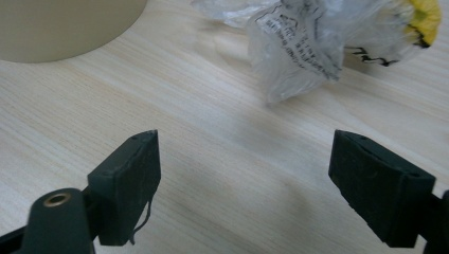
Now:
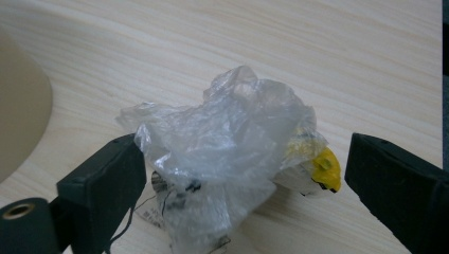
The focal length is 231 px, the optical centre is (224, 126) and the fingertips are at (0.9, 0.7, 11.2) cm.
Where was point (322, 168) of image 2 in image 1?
[421, 14]
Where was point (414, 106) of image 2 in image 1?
out of view
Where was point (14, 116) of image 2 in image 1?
out of view
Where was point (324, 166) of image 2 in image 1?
[424, 11]
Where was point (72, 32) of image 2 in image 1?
out of view
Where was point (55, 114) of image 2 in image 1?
[152, 1]
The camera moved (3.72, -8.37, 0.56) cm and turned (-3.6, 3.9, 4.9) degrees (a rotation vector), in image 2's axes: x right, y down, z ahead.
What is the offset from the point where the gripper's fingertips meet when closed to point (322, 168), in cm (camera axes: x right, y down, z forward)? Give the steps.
Match in image 1: (421, 14)
Lens distortion: small
Corrected for the turn = (421, 14) rotated by (3.6, -3.9, -4.9) degrees = (391, -14)
Shift in y = -14 - 168 = -182 px
Pixels from centre = -14 - 126 = -140 px
Depth = (focal length * move down - pixels from centre * move ahead) / shift = (231 * (-8.37) - (-140) * 0.56) / (-182) = (-1933.47 - (-78.4)) / (-182) = -1855.07 / (-182) = 10.2 cm
Right of the camera = (x - centre x) * depth / focal length = (322 - 224) * 10.2 / 231 = 4.3 cm
Down from the camera = (y - centre y) * depth / focal length = (168 - 126) * 10.2 / 231 = 1.9 cm
Offset = (right, down, depth) - fingertips = (4.3, 1.9, 10.2) - (0.9, 0.7, 11.2) = (3.4, 1.2, -1.0) cm
Between the fingers? maybe
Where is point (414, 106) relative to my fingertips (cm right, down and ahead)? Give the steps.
Match in image 1: out of view, so can't triangulate
Depth ≈ 18.8 cm
Right of the camera ≈ 15.7 cm
Down from the camera ≈ -1.7 cm
Offset = (right, down, depth) - fingertips = (15.7, -1.7, 18.8) - (0.9, 0.7, 11.2) = (14.8, -2.4, 7.6) cm
Between the fingers? no
